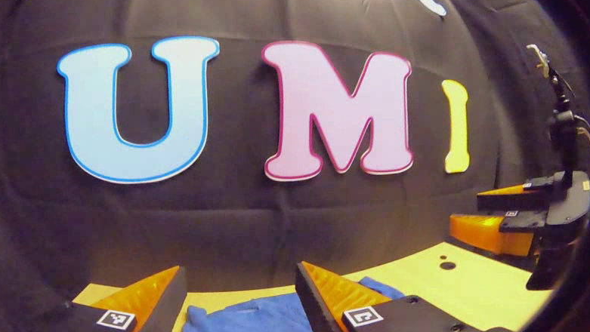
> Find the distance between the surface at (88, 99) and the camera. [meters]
The surface at (88, 99) sits about 0.288 meters away.
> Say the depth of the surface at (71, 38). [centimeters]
It's 24.7 centimeters away.
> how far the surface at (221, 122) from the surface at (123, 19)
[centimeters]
Roughly 31.3 centimeters.
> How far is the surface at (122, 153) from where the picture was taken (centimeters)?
I'd estimate 32.7 centimeters.
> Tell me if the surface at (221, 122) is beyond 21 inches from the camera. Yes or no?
No
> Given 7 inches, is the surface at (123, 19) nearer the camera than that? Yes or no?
No
